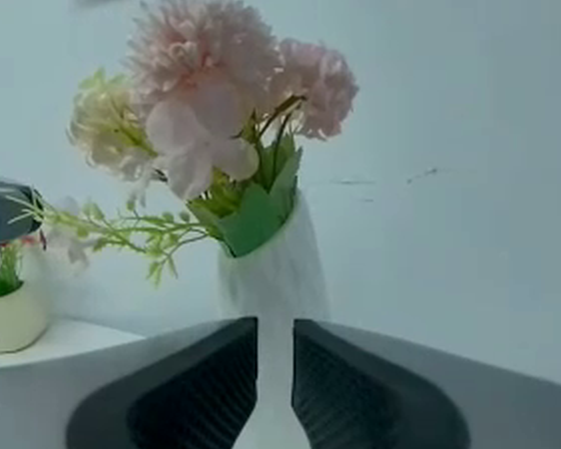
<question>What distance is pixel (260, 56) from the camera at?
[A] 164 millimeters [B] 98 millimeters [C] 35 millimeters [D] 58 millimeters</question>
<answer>[B]</answer>
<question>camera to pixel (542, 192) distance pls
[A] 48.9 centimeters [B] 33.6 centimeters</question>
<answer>[B]</answer>
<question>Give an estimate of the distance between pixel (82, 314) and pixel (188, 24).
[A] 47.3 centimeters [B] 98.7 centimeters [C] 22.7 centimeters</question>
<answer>[A]</answer>
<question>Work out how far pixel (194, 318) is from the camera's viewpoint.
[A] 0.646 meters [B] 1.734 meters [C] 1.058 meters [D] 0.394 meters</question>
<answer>[D]</answer>
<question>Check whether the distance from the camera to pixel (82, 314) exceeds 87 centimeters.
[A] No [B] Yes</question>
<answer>[A]</answer>
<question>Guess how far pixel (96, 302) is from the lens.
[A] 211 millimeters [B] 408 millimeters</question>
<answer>[B]</answer>
